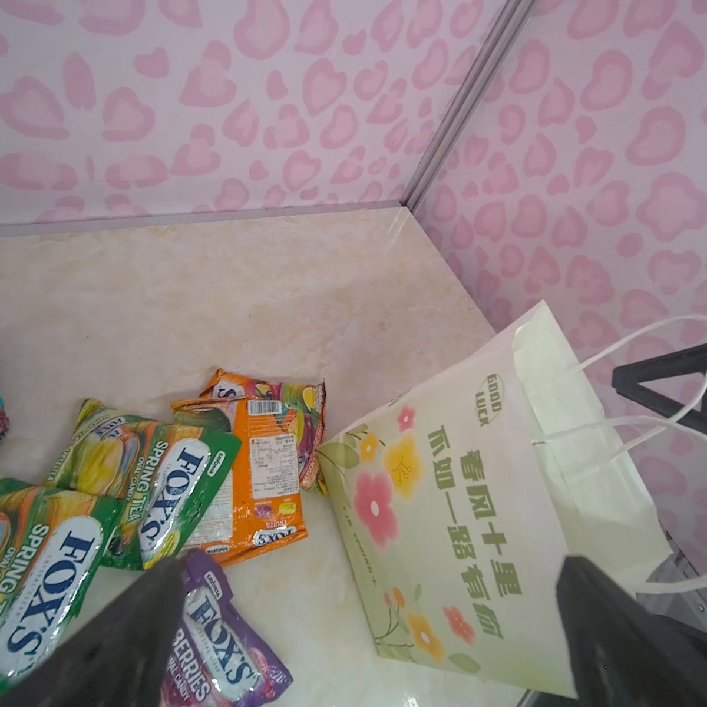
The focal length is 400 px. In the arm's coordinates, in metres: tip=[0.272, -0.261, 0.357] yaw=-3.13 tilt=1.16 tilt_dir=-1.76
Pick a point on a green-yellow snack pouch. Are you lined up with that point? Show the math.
Green-yellow snack pouch: pixel (149, 462)
Spot straight below the gripper: (206, 649)
Offset right in the image ≈ -0.079 m
Offset up in the image ≈ 0.127 m
Image right, in the arm's axes = (cos(yaw), sin(yaw)) = (cos(-3.13), sin(-3.13)) = (-1.000, -0.012)
Image up, in the arm's axes = (-sin(yaw), cos(yaw)) = (0.012, -1.000)
Move = offset right · image right + offset up · image up = -0.079 · (-1.000, -0.012) + 0.127 · (0.012, -1.000) = (0.081, -0.126) m
Target = tip + move = (0.272, -0.261) + (0.081, -0.126) = (0.353, -0.387) m
Length of the move = √(0.081² + (-0.126)²) = 0.150 m
Lined up (within 0.02 m)? 0.150 ≥ 0.02, so no
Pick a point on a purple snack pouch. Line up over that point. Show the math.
Purple snack pouch: pixel (224, 668)
Spot straight below the gripper: (206, 649)
Offset right in the image ≈ 0.018 m
Offset up in the image ≈ -0.012 m
Image right, in the arm's axes = (cos(yaw), sin(yaw)) = (cos(-3.13), sin(-3.13)) = (-1.000, -0.012)
Image up, in the arm's axes = (-sin(yaw), cos(yaw)) = (0.012, -1.000)
Move = offset right · image right + offset up · image up = 0.018 · (-1.000, -0.012) + (-0.012) · (0.012, -1.000) = (-0.018, 0.012) m
Target = tip + move = (0.272, -0.261) + (-0.018, 0.012) = (0.254, -0.249) m
Length of the move = √((-0.018)² + 0.012²) = 0.022 m
Lined up to begin with (within 0.02 m)? 0.022 ≥ 0.02, so no
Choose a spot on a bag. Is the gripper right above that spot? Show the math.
Bag: pixel (484, 479)
Spot straight below the gripper: (206, 649)
Offset right in the image ≈ 0.140 m
Offset up in the image ≈ 0.081 m
Image right, in the arm's axes = (cos(yaw), sin(yaw)) = (cos(-3.13), sin(-3.13)) = (-1.000, -0.012)
Image up, in the arm's axes = (-sin(yaw), cos(yaw)) = (0.012, -1.000)
Move = offset right · image right + offset up · image up = 0.140 · (-1.000, -0.012) + 0.081 · (0.012, -1.000) = (-0.139, -0.083) m
Target = tip + move = (0.272, -0.261) + (-0.139, -0.083) = (0.133, -0.344) m
Length of the move = √((-0.139)² + (-0.083)²) = 0.162 m
Lined up (within 0.02 m)? 0.162 ≥ 0.02, so no
